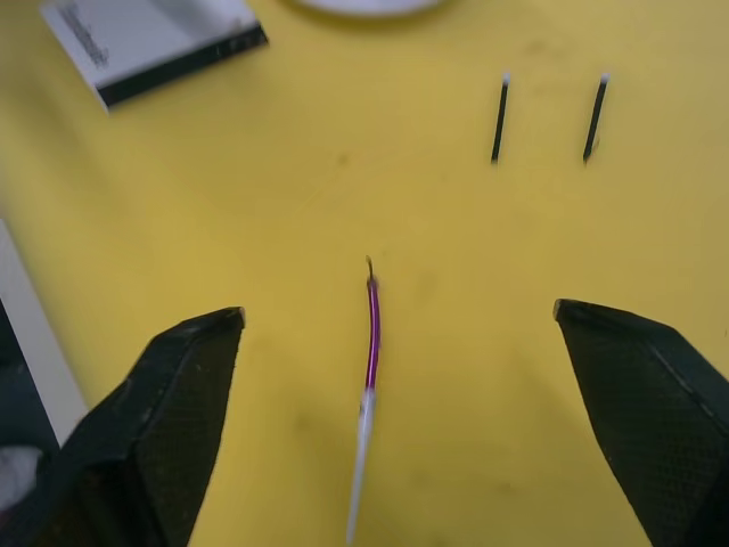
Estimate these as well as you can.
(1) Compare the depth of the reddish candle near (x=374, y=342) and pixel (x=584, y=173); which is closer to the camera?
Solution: reddish candle near (x=374, y=342)
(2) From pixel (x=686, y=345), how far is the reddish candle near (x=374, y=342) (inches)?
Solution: 4.0
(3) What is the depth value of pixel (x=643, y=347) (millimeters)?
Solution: 72
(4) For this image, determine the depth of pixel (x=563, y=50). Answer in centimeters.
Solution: 23.7
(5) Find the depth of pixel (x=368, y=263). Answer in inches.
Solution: 7.0
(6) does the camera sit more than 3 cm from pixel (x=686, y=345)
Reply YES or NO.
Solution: YES
